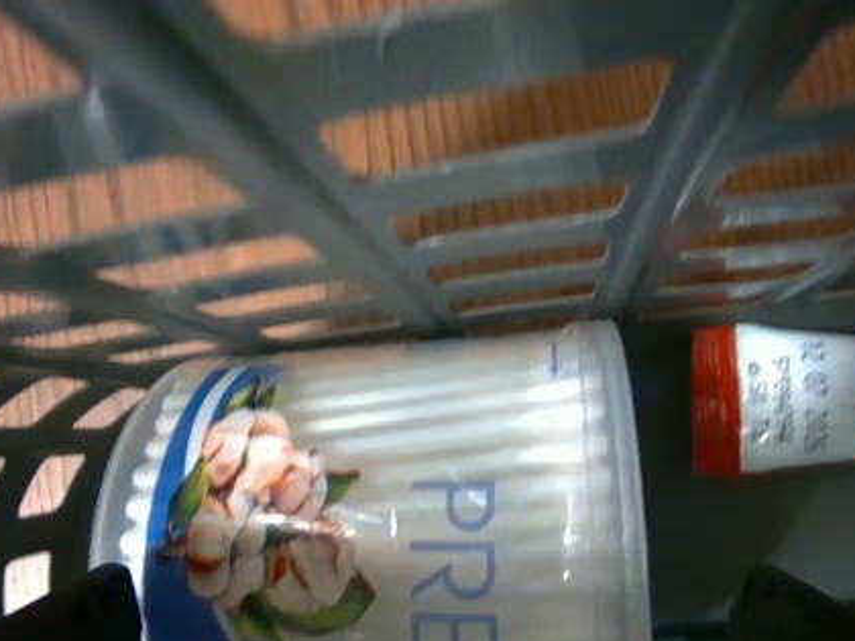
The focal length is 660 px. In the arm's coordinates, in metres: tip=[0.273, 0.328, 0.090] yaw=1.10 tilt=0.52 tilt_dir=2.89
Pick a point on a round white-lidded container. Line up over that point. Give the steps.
Round white-lidded container: at (373, 519)
Spot straight below the gripper: (428, 601)
Offset right in the image ≈ -0.007 m
Offset up in the image ≈ 0.012 m
Image right, in the arm's axes = (cos(yaw), sin(yaw)) = (cos(1.10), sin(1.10)) = (0.454, 0.891)
Image up, in the arm's axes = (-sin(yaw), cos(yaw)) = (-0.891, 0.454)
Move = offset right × image right + offset up × image up = -0.007 × (0.454, 0.891) + 0.012 × (-0.891, 0.454) = (-0.014, -0.001) m
Target = tip + move = (0.273, 0.328) + (-0.014, -0.001) = (0.259, 0.327) m
Distance to move = √((-0.014)² + (-0.001)²) = 0.014 m
Lined up already (within 0.02 m)? 0.014 < 0.02, so yes
